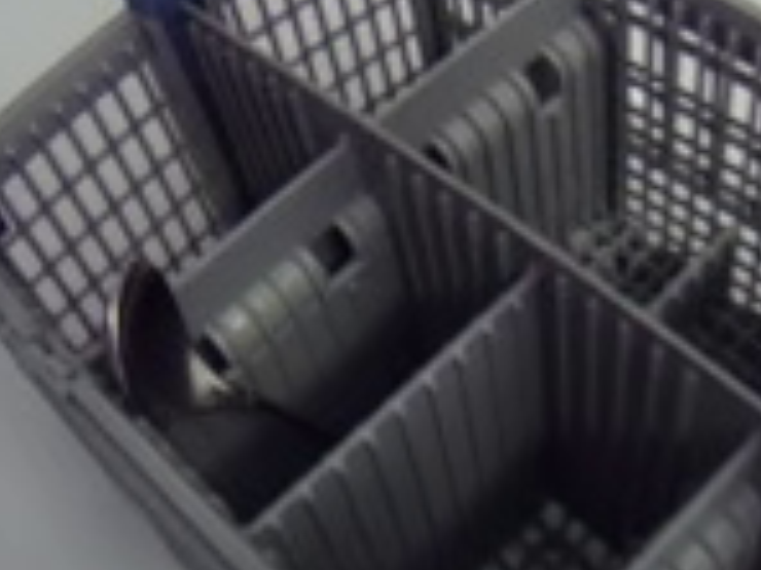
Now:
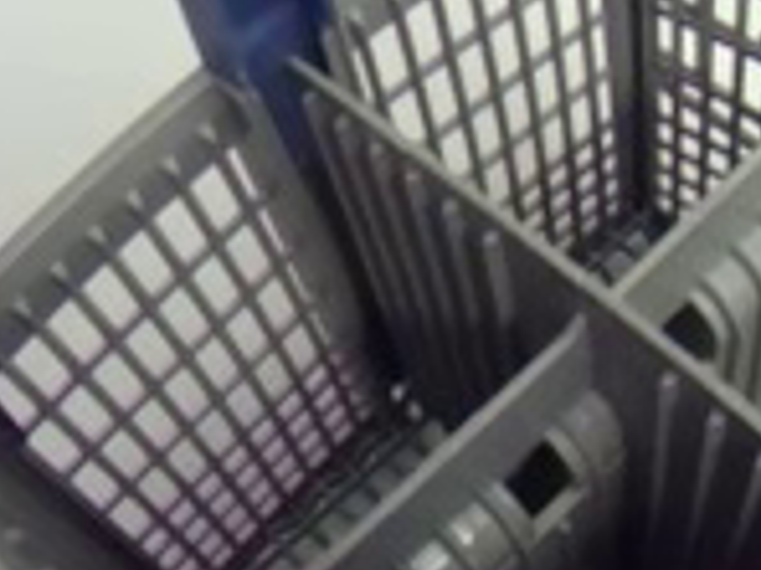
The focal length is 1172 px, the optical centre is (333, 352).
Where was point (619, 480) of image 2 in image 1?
[390, 257]
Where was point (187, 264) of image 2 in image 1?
[116, 139]
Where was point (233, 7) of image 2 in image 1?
out of view
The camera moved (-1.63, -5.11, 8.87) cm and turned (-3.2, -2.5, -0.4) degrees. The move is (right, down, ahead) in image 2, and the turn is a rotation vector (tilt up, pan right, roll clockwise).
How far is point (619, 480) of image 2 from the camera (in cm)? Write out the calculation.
Match in image 1: (390, 257)
Lens distortion: small
With the camera's turn undone = (390, 257) rotated by (3.2, 2.5, 0.4) degrees = (443, 191)
Parallax in y = 191 - 480 = -289 px
Pixels from centre = 191 - 352 = -161 px
Depth = (focal length * move down - pixels from centre * move ahead) / parallax = (1172 * (-5.11) - (-161) * 8.87) / (-289) = (-5988.92 - (-1428.07)) / (-289) = -4560.85 / (-289) = 15.8 cm
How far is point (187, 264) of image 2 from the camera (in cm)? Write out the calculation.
Match in image 1: (116, 139)
Lens distortion: small
With the camera's turn undone = (116, 139) rotated by (3.2, 2.5, 0.4) degrees = (168, 71)
Parallax in y = 71 - 264 = -193 px
Pixels from centre = 71 - 352 = -281 px
Depth = (focal length * move down - pixels from centre * move ahead) / parallax = (1172 * (-5.11) - (-281) * 8.87) / (-193) = (-5988.92 - (-2492.47)) / (-193) = -3496.45 / (-193) = 18.1 cm
